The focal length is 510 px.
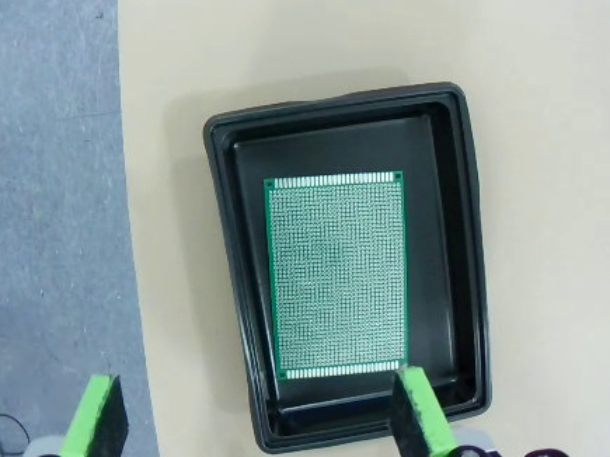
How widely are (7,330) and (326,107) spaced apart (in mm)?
1251

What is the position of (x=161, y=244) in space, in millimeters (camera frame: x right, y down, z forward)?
(-82, 9, 283)

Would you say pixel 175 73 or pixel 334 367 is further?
pixel 334 367

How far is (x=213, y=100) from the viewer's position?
275mm

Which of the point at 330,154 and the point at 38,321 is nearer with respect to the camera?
the point at 330,154

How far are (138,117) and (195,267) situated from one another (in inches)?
3.66

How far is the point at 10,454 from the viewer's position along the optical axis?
1206 mm

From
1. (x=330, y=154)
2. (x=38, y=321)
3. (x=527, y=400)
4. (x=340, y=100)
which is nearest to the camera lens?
(x=340, y=100)

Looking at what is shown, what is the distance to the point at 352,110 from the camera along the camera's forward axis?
0.261m

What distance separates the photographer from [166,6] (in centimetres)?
26.6

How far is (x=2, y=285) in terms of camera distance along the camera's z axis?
45.08 inches

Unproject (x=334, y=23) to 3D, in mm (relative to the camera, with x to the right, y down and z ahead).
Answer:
(18, -118, 274)

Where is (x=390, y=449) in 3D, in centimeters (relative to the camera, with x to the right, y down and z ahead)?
(5.8, 14.5, 30.9)

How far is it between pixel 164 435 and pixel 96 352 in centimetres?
100.0

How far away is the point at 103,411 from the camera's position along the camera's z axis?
11.7cm

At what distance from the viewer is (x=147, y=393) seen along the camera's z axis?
120.0 centimetres

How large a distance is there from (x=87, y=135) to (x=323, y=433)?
104.6 cm

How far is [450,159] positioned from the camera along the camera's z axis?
0.880 ft

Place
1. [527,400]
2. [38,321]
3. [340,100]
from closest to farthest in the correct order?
[340,100]
[527,400]
[38,321]

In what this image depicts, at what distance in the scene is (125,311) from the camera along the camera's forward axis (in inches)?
46.05

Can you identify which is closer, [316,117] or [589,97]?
[316,117]

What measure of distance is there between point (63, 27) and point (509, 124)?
1142 mm

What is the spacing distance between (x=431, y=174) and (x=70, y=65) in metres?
1.084
